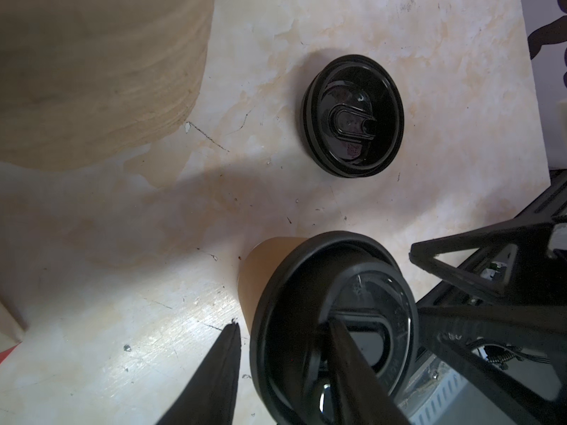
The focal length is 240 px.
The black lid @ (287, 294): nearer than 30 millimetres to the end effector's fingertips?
Yes
